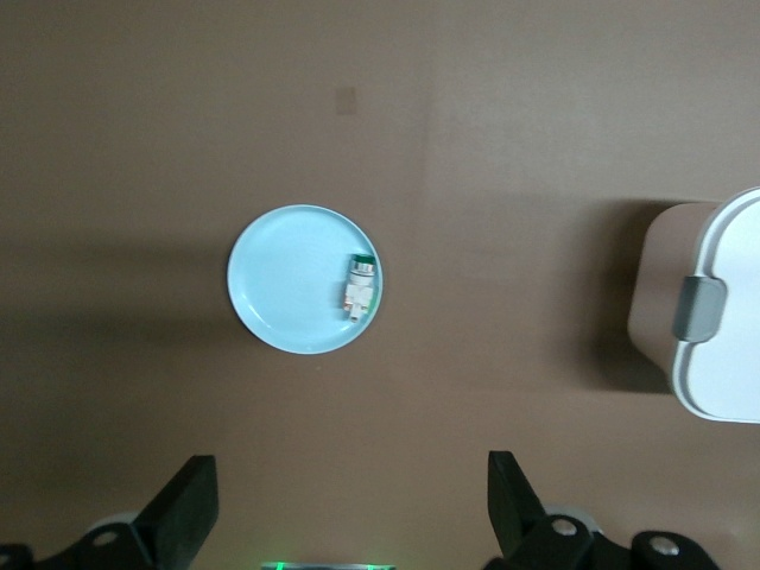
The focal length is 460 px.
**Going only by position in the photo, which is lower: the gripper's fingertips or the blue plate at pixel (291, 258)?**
the gripper's fingertips

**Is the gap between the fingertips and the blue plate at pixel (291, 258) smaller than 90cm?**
yes

